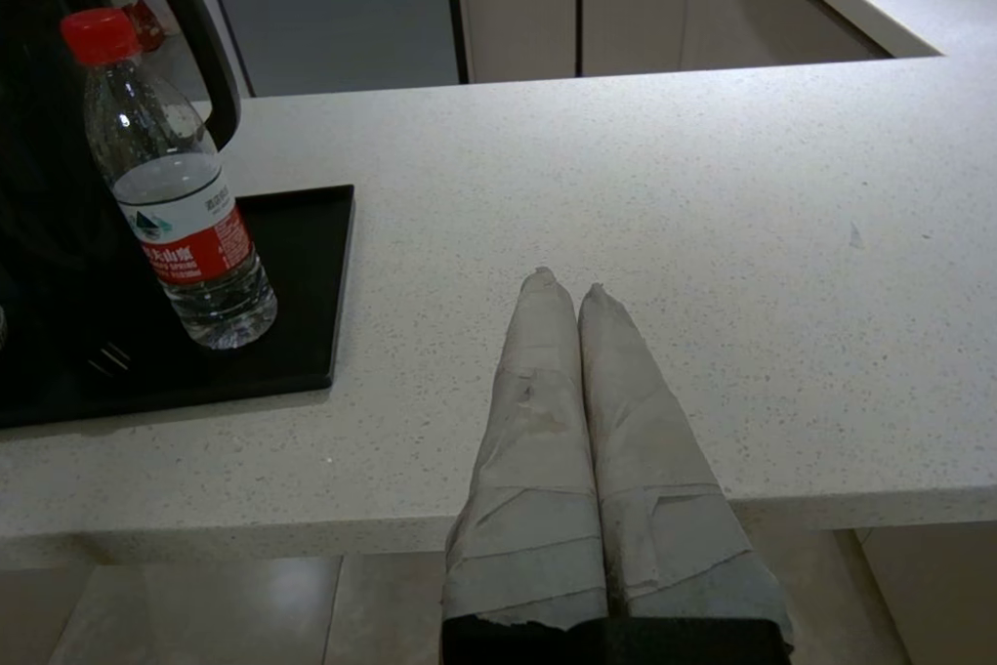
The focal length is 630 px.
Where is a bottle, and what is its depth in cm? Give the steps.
Location: (155, 157)
Edges: (117, 201), (215, 149)
Size in pixels = √((215 - 117)² + (201 - 149)²) = 111 px
Real size ≈ 6.4 cm
Distance = focal length · real size / size in pixels = 630 · 6.4 / 111 = 36.3 cm
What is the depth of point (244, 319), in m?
0.44
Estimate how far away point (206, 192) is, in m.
0.38
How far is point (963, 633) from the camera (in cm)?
86.6
